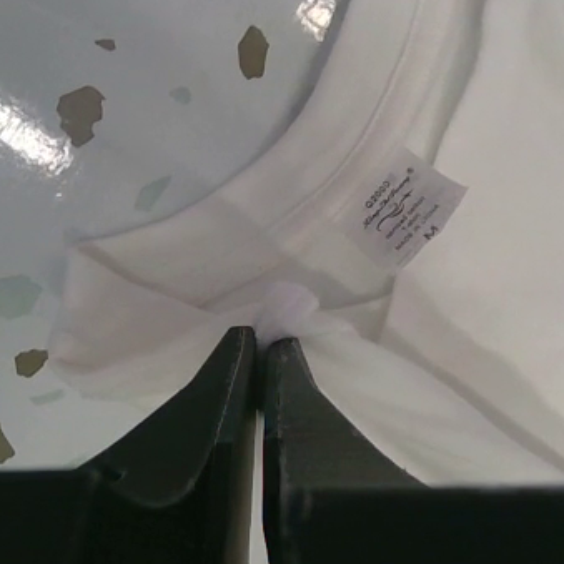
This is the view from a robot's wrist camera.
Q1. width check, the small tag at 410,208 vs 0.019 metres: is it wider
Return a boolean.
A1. true

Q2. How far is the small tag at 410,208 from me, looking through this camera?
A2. The camera is 0.195 metres from the small tag at 410,208.

